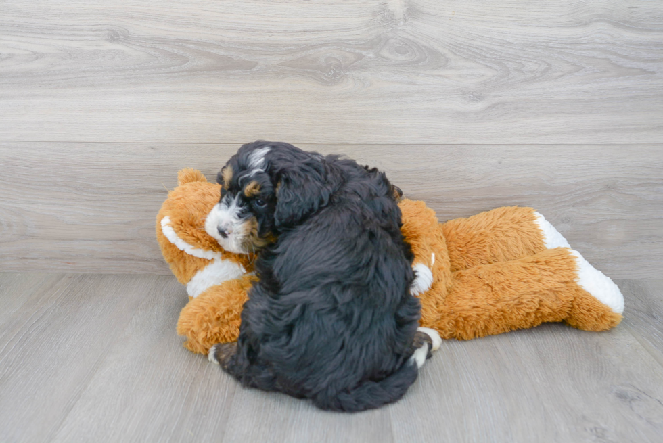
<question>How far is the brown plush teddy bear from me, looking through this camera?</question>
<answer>About 0.710 metres from the camera.</answer>
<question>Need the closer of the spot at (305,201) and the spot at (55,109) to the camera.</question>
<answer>The spot at (305,201) is the nearer one.</answer>
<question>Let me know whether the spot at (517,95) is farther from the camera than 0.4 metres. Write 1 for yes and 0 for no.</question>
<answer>1</answer>
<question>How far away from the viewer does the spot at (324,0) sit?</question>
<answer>About 0.736 metres.</answer>
